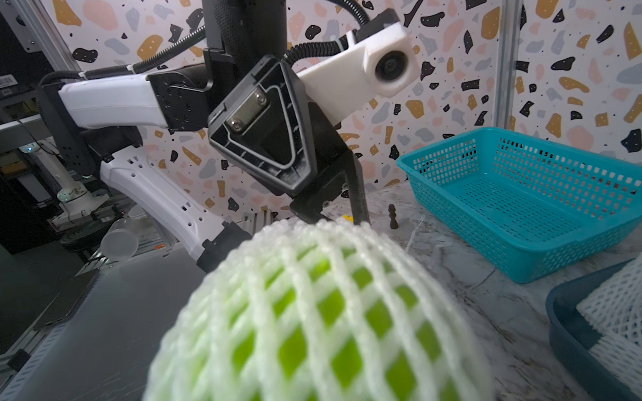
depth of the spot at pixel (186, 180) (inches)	27.9
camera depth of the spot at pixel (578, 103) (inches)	22.1
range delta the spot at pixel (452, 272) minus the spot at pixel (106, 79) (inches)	6.1
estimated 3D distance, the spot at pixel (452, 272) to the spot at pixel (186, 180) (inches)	26.4
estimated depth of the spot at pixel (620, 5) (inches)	17.9
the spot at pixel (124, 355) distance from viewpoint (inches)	18.4
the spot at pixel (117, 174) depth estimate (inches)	14.6
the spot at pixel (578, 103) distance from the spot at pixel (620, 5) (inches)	6.6
